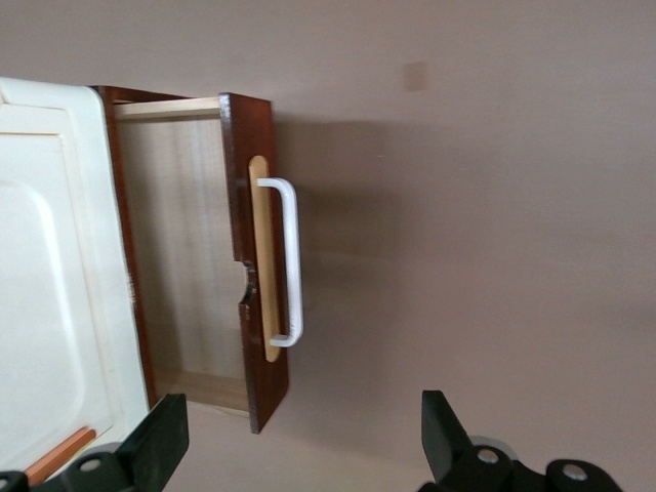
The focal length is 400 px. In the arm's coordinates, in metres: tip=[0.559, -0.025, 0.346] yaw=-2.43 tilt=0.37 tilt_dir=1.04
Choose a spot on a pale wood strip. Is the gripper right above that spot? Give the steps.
Pale wood strip: at (264, 258)
Where the gripper would land: (417, 219)
Error right in the image ≈ -0.124 m
Error up in the image ≈ -0.016 m
Image right, in the arm's axes = (cos(yaw), sin(yaw)) = (cos(-2.43), sin(-2.43)) = (-0.757, -0.653)
Image up, in the arm's axes = (-sin(yaw), cos(yaw)) = (0.653, -0.757)
Move = error right · image right + error up · image up = -0.124 · (-0.757, -0.653) + (-0.016) · (0.653, -0.757) = (0.083, 0.093) m
Target = tip + move = (0.559, -0.025) + (0.083, 0.093) = (0.642, 0.068) m
Distance to move = √(0.083² + 0.093²) = 0.125 m
Lined up (within 0.02 m)? 0.125 ≥ 0.02, so no
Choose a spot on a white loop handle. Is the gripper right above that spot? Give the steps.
White loop handle: at (291, 263)
Where the gripper would land: (417, 219)
Error right in the image ≈ -0.106 m
Error up in the image ≈ -0.026 m
Image right, in the arm's axes = (cos(yaw), sin(yaw)) = (cos(-2.43), sin(-2.43)) = (-0.757, -0.653)
Image up, in the arm's axes = (-sin(yaw), cos(yaw)) = (0.653, -0.757)
Move = error right · image right + error up · image up = -0.106 · (-0.757, -0.653) + (-0.026) · (0.653, -0.757) = (0.063, 0.089) m
Target = tip + move = (0.559, -0.025) + (0.063, 0.089) = (0.622, 0.064) m
Distance to move = √(0.063² + 0.089²) = 0.109 m
Lined up (within 0.02 m)? 0.109 ≥ 0.02, so no
